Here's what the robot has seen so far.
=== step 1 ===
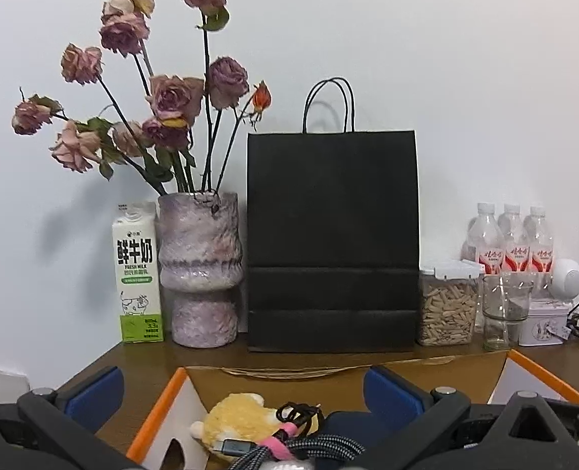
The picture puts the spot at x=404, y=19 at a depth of 24.4 inches.
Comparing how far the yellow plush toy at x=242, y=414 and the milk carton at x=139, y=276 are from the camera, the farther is the milk carton.
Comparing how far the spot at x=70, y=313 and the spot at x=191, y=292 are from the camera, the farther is the spot at x=70, y=313.
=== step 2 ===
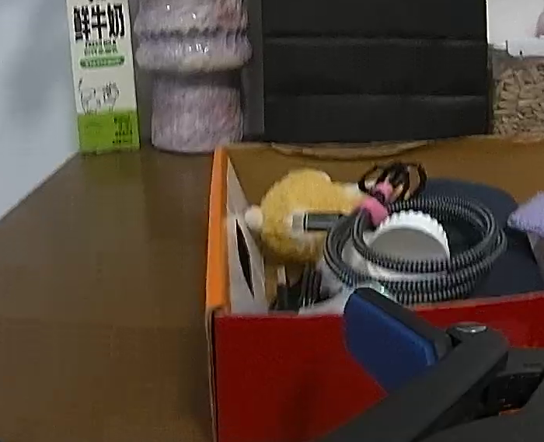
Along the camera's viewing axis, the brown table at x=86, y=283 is 14.6 inches out.
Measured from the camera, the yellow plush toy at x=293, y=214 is 13.9 inches away.
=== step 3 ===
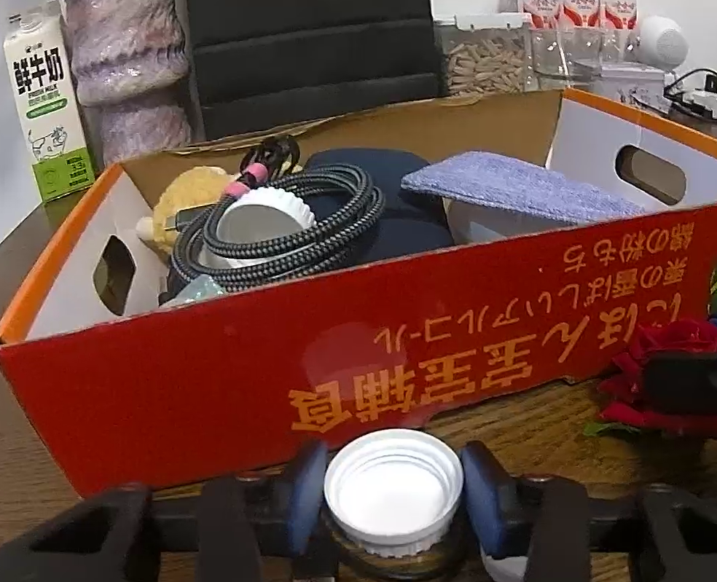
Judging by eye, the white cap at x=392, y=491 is 5.4 inches from the camera.
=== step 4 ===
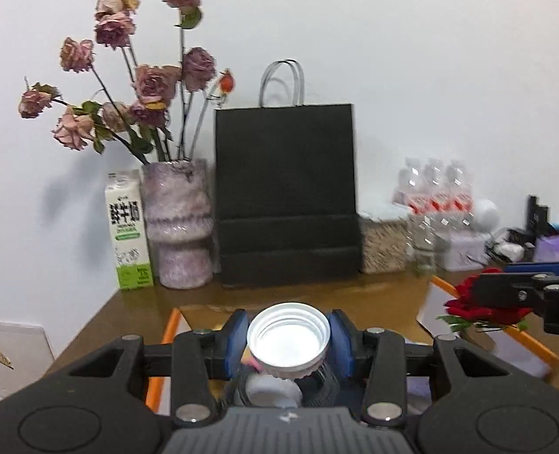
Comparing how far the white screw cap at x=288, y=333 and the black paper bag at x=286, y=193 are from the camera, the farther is the black paper bag.
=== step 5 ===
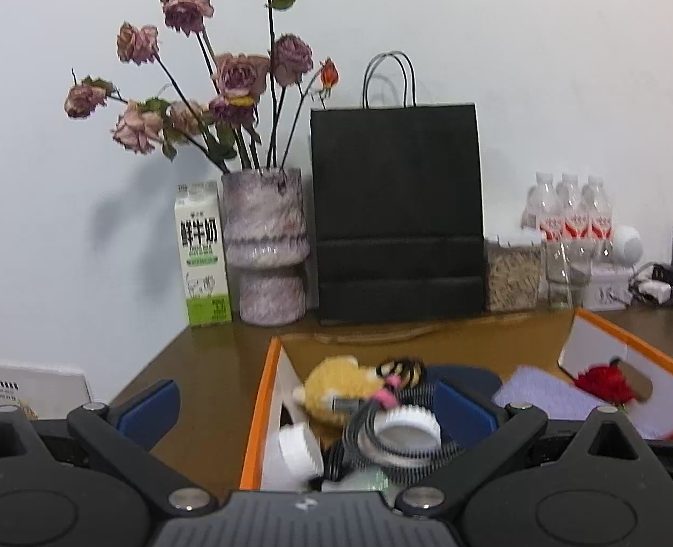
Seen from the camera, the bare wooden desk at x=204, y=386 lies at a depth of 16.8 inches.
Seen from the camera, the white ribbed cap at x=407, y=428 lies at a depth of 8.8 inches.
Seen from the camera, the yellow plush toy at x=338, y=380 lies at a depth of 12.6 inches.
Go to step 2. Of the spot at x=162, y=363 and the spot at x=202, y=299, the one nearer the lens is the spot at x=162, y=363.
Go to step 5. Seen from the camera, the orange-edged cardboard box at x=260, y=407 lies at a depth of 9.7 inches.
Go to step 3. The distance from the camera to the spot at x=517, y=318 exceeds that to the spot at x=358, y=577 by 1.4 inches.
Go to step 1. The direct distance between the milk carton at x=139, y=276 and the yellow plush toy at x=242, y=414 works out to 15.1 inches.
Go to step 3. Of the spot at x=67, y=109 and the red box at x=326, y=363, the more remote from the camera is the spot at x=67, y=109.
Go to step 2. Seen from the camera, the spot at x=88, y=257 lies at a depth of 16.1 inches.
